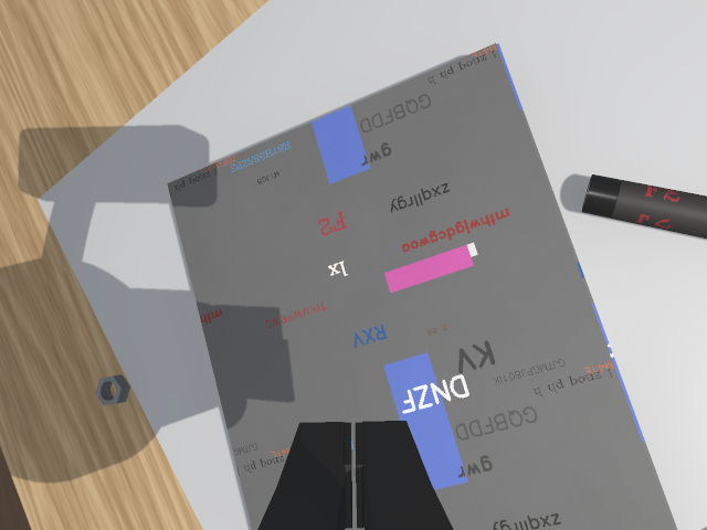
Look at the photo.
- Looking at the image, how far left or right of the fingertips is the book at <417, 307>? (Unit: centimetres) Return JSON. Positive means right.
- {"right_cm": 2.4}
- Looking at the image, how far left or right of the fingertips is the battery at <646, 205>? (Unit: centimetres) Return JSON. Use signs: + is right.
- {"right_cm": 10.2}
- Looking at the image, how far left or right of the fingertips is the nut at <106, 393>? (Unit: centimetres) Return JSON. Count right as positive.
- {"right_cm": -11.5}
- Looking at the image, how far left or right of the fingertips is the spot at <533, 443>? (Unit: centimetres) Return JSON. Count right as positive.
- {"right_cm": 6.1}
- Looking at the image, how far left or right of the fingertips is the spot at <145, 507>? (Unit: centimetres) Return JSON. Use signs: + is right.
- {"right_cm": -9.4}
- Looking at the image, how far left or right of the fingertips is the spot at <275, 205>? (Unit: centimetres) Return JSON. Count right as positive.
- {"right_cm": -3.0}
